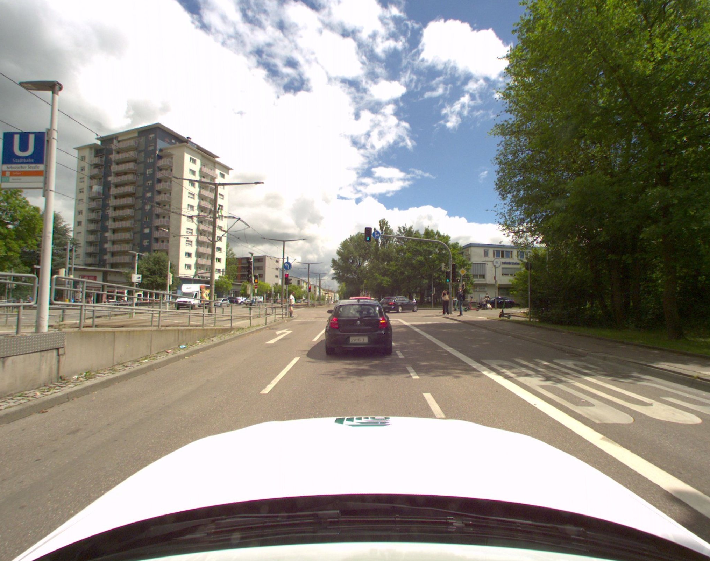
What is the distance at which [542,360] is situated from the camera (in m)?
7.67

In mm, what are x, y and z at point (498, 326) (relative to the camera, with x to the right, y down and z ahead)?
(6151, 1954, 14438)

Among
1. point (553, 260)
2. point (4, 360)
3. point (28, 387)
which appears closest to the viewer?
point (4, 360)

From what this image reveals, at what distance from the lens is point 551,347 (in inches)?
377

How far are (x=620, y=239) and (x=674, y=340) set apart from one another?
5349 millimetres

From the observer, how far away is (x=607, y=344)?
29.9ft

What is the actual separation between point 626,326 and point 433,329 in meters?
7.71

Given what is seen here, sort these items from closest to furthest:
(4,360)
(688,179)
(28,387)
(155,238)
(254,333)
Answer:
(4,360) < (28,387) < (688,179) < (254,333) < (155,238)

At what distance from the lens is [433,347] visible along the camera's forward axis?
378 inches

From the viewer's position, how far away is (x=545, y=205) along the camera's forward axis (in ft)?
32.2

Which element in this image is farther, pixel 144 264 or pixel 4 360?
pixel 144 264

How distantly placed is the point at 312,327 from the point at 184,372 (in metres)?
9.45

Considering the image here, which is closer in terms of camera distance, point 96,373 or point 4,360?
point 4,360

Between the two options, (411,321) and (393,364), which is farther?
(411,321)

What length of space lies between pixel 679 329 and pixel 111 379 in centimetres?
1763

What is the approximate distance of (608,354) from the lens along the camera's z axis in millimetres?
7764

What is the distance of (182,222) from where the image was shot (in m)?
77.3

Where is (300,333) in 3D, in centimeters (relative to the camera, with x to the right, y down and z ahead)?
(-214, 208, 1324)

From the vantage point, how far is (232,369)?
23.1 ft

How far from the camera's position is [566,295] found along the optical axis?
50.2 ft

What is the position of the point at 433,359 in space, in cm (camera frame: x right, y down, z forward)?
(182, 180, 776)

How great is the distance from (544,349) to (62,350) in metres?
10.7

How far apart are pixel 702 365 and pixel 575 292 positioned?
30.1 ft
